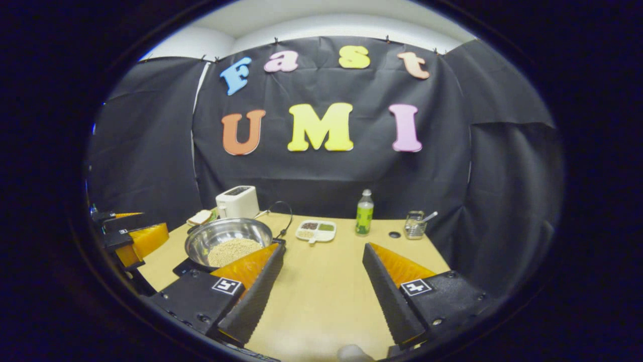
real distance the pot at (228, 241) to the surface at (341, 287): 15 inches
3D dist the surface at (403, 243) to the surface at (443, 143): 27 inches
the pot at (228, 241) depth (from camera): 16 inches
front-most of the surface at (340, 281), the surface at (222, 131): the surface at (340, 281)
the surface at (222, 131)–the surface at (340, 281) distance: 44 inches
